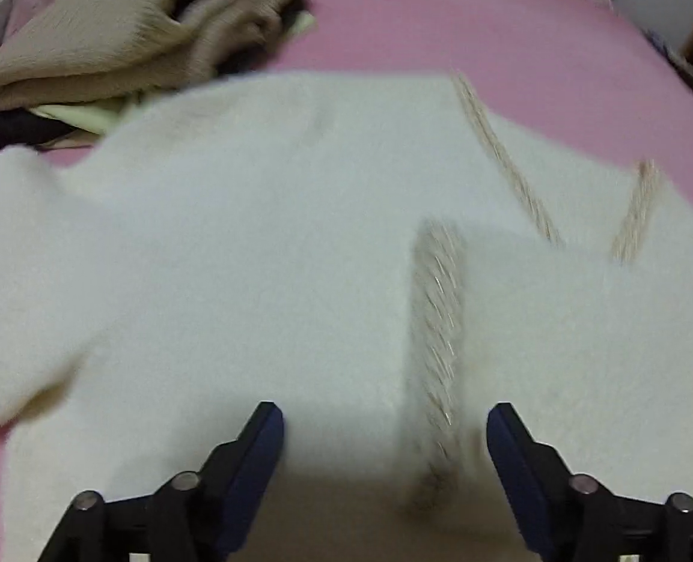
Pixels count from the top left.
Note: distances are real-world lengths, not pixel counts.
[INFO] point (454, 418)–point (571, 450) distance: 6.3 cm
[INFO] depth of point (571, 450): 13.5 cm
[INFO] point (615, 374) camera depth: 15.7 cm
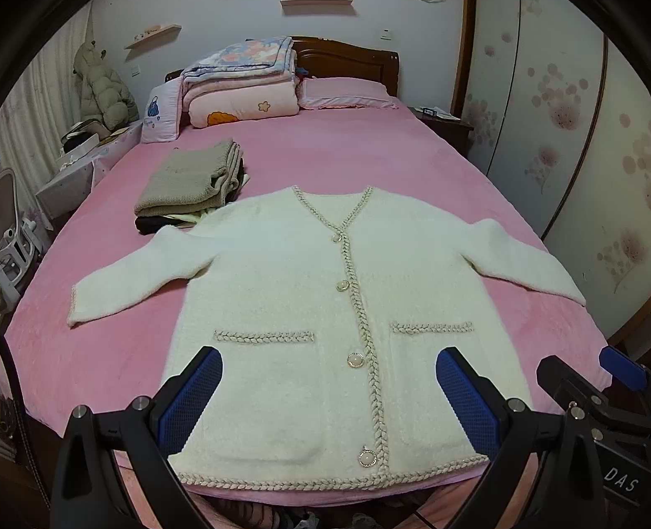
[INFO] point (293, 121)–point (396, 481) distance: 137.5 cm
[INFO] depth of point (293, 121): 114.8 cm
[INFO] point (396, 481) camera depth: 21.3 cm
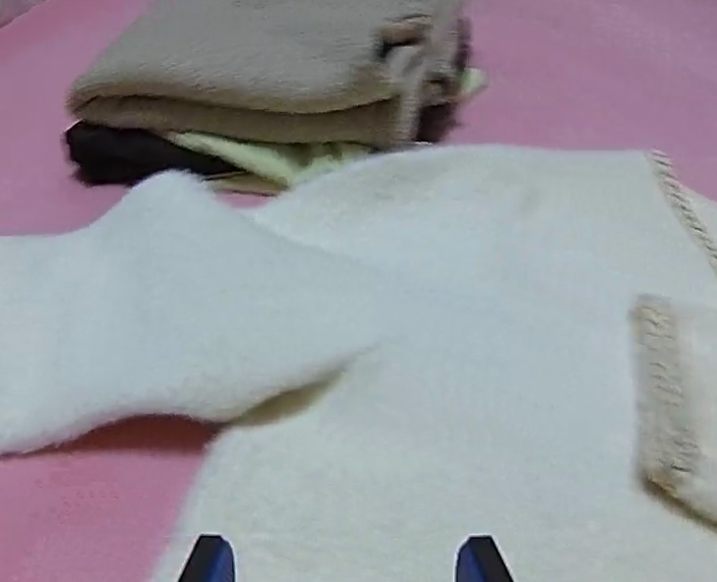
[INFO] point (261, 265)–point (649, 396) distance: 20.1 cm
[INFO] depth of point (261, 265): 30.4 cm
[INFO] point (76, 330) camera depth: 28.2 cm
